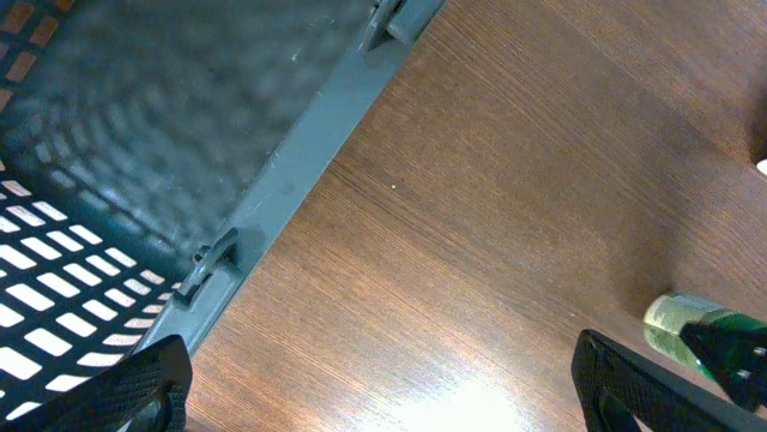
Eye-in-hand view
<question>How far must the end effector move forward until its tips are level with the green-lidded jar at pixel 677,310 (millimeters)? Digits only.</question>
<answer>245</answer>
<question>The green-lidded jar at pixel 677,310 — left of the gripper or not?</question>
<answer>No.</answer>
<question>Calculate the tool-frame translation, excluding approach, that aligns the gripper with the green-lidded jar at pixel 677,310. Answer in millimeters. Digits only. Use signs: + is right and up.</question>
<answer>[303, -189]</answer>
